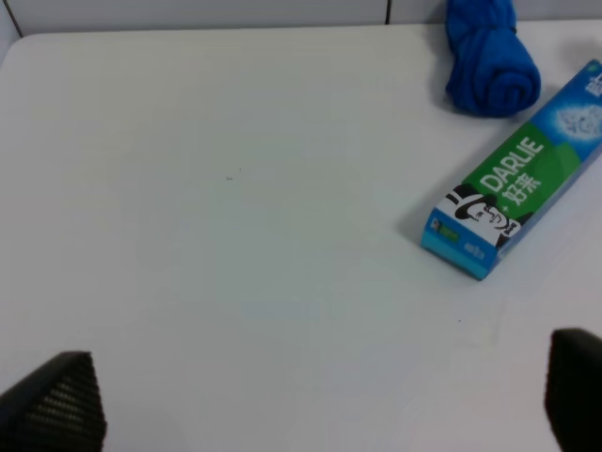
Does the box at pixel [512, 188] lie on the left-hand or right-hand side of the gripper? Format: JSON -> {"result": "right"}
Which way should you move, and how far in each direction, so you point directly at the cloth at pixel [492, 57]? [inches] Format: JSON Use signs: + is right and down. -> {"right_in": 6.3, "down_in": -0.7}
